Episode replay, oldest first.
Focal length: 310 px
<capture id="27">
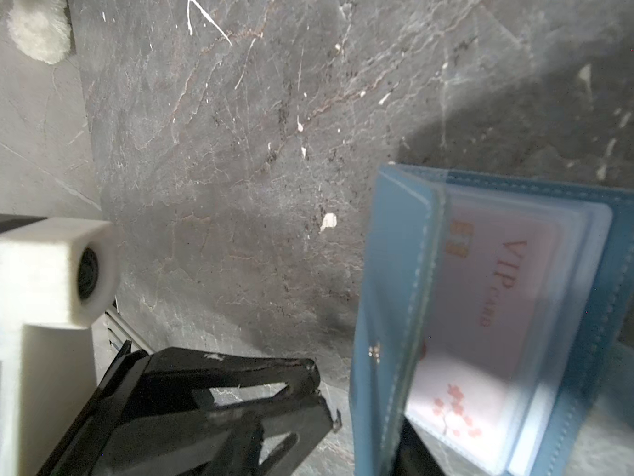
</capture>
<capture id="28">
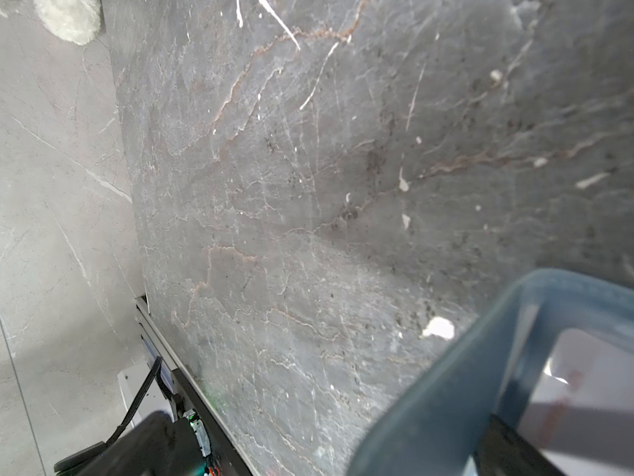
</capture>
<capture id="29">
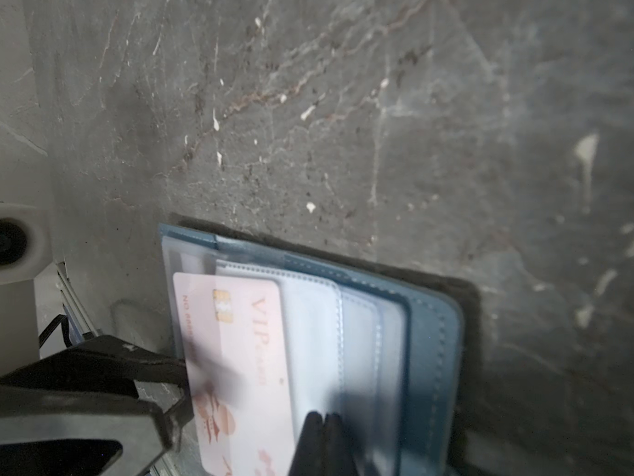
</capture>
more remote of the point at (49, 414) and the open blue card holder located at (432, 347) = the point at (49, 414)
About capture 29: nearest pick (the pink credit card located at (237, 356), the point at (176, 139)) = the pink credit card located at (237, 356)
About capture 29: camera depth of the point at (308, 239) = 0.100m
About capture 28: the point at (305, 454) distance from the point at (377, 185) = 0.172m
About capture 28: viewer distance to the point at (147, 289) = 0.484m
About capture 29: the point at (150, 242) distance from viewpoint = 0.204m
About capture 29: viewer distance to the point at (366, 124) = 0.080m
